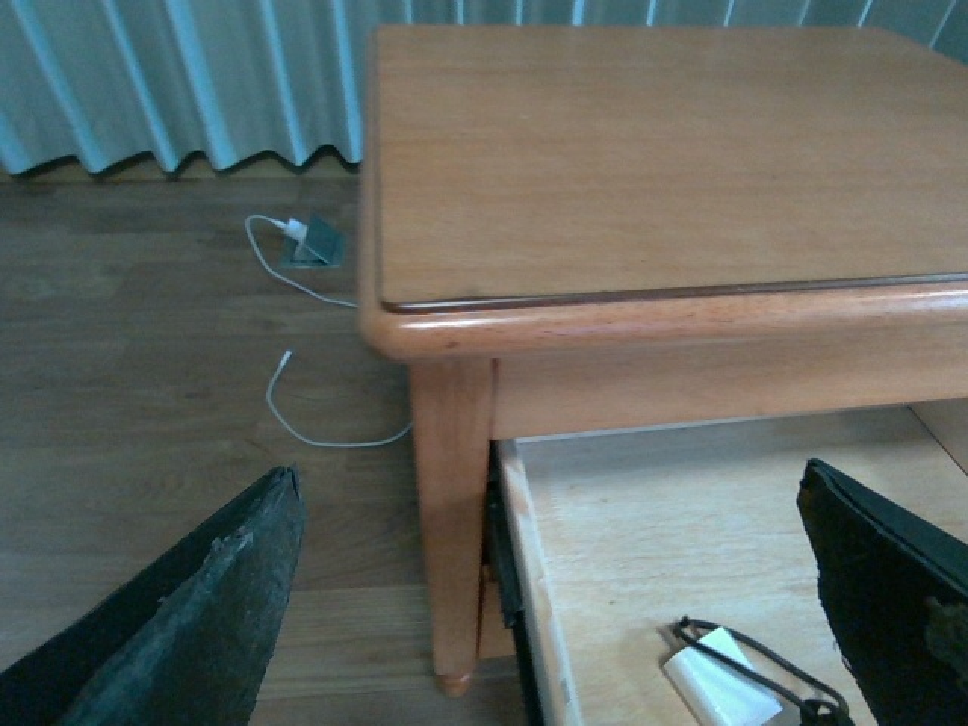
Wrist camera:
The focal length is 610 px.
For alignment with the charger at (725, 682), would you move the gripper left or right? Should be right.
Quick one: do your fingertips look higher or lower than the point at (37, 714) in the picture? The fingertips are higher in the picture.
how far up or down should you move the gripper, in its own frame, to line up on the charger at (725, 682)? Shift 0.225 m down.
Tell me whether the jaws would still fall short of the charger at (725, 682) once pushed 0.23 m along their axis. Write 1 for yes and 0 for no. 0
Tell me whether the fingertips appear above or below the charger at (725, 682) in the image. In the image, the fingertips are above the charger at (725, 682).
